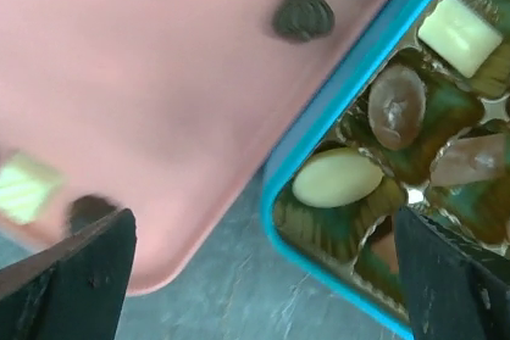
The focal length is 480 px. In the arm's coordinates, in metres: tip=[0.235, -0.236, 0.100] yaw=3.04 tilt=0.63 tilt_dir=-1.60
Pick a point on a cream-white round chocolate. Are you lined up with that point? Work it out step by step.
Cream-white round chocolate: at (339, 176)
Going straight down, the gripper lands at: (270, 186)
Error right in the picture ~ 0.029 m
Error up in the picture ~ -0.005 m, after correcting for the viewing angle (in raw pixels, the point is above the landing spot)
Picture right, in the arm's axes = (cos(yaw), sin(yaw)) = (cos(3.04), sin(3.04)) = (-0.995, 0.101)
Picture up, in the arm's axes = (-sin(yaw), cos(yaw)) = (-0.101, -0.995)
Move = error right * picture right + error up * picture up = 0.029 * (-0.995, 0.101) + (-0.005) * (-0.101, -0.995) = (-0.028, 0.008) m
New position = tip + move = (0.235, -0.236) + (-0.028, 0.008) = (0.207, -0.228) m
Distance to move = sqrt((-0.028)**2 + 0.008**2) = 0.029 m
Lined up (within 0.02 m)? 0.029 >= 0.02, so no
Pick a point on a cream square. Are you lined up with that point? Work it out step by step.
Cream square: at (453, 29)
Going straight down, the gripper lands at: (270, 186)
Error right in the picture ~ 0.073 m
Error up in the picture ~ 0.057 m
Picture right, in the arm's axes = (cos(yaw), sin(yaw)) = (cos(3.04), sin(3.04)) = (-0.995, 0.101)
Picture up, in the arm's axes = (-sin(yaw), cos(yaw)) = (-0.101, -0.995)
Move = error right * picture right + error up * picture up = 0.073 * (-0.995, 0.101) + 0.057 * (-0.101, -0.995) = (-0.078, -0.049) m
New position = tip + move = (0.235, -0.236) + (-0.078, -0.049) = (0.157, -0.285) m
Distance to move = sqrt((-0.078)**2 + (-0.049)**2) = 0.092 m
Lined up (within 0.02 m)? 0.092 >= 0.02, so no
